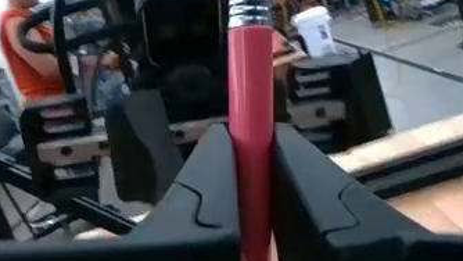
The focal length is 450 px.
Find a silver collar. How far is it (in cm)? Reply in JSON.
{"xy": [248, 6], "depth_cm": 10.0}
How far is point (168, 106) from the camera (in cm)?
25.3
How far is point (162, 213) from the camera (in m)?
0.066
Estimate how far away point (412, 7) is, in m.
5.244
